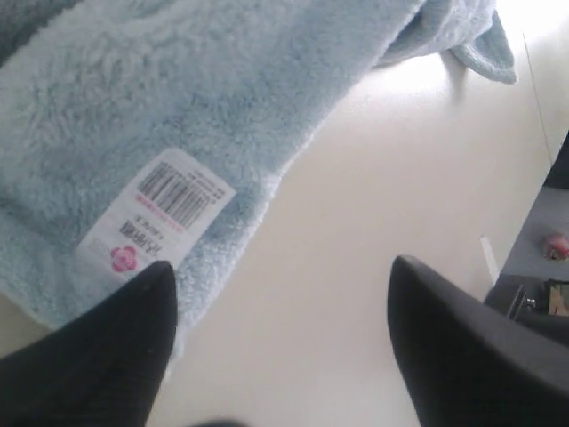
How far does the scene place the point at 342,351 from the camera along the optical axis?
267 millimetres

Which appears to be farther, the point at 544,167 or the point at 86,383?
the point at 544,167

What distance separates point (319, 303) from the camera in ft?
0.84

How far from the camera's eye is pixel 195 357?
193 millimetres

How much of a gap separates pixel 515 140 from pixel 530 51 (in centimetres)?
16.5

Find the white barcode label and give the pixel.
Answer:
(156, 222)

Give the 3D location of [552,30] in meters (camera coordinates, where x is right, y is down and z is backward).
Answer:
(0.431, -0.260, -0.705)

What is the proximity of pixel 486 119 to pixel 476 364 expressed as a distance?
452 millimetres

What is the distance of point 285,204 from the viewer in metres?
0.24

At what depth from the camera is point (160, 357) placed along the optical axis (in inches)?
4.06

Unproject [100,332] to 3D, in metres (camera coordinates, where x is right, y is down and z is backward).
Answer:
(-0.032, 0.024, -0.078)

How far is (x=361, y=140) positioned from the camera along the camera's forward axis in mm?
301

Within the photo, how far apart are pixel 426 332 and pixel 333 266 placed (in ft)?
0.57

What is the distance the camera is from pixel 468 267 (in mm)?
404

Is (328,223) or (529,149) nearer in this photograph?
(328,223)

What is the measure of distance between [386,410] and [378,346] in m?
0.04

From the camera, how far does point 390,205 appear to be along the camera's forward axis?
32.1 cm

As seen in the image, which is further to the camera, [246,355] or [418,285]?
[246,355]
